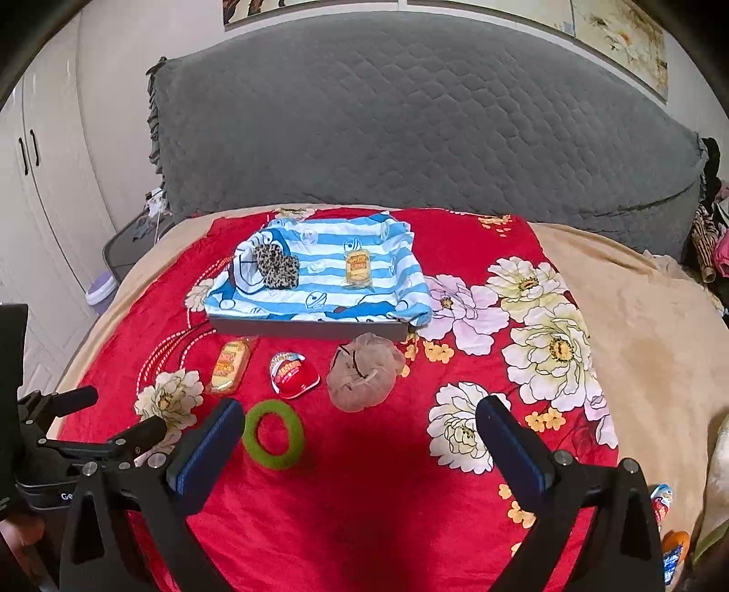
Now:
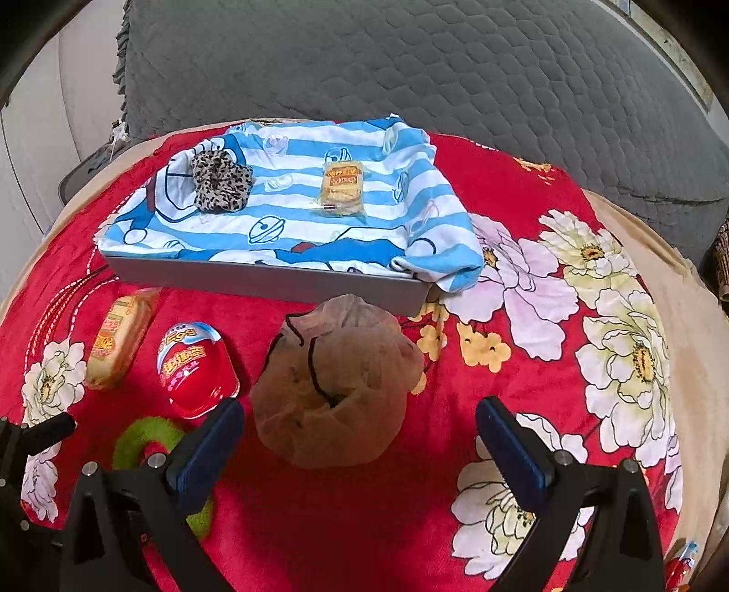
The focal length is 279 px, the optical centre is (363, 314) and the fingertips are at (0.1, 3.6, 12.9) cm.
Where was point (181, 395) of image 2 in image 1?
[288, 386]
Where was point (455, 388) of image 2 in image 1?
[423, 371]
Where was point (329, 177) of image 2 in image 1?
[349, 264]
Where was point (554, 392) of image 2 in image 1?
[484, 371]
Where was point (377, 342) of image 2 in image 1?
[382, 352]
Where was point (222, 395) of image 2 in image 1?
[307, 386]
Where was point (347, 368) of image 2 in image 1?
[370, 364]
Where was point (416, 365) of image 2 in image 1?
[401, 362]
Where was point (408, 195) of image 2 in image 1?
[397, 271]
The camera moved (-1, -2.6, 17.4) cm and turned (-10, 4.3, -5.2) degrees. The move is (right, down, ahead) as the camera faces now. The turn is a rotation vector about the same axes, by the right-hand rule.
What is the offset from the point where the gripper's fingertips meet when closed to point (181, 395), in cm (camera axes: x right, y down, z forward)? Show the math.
Same point in image 1: (288, 386)
Lens distortion: too large to triangulate
Depth ≈ 12.5 cm
Right of the camera ≈ -10.0 cm
Down from the camera ≈ 4.5 cm
From the fingertips = (right, down, depth) - fingertips = (-10.0, 4.5, 12.5) - (0.1, 3.6, 12.9) = (-10.1, 0.9, -0.4) cm
Would the fingertips close on that exact spot? no
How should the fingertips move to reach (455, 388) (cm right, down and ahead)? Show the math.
Same point in image 1: (423, 371)
Lens distortion: small
With the camera's turn undone = (423, 371) rotated by (10, -4.3, 5.2) degrees = (397, 325)
Parallax in y = 325 - 388 = -63 px
Pixels from centre = 325 - 314 = 11 px
Depth = (focal length * move down - pixels from centre * move ahead) / parallax = (279 * (-2.6) - 11 * 17.4) / (-63) = (-725.4 - 191.4) / (-63) = -916.8 / (-63) = 14.6 cm
Right of the camera ≈ 5.1 cm
Down from the camera ≈ 4.1 cm
From the fingertips = (right, down, depth) - fingertips = (5.1, 4.1, 14.6) - (0.1, 3.6, 12.9) = (5.0, 0.5, 1.7) cm
Would the fingertips close on that exact spot? no
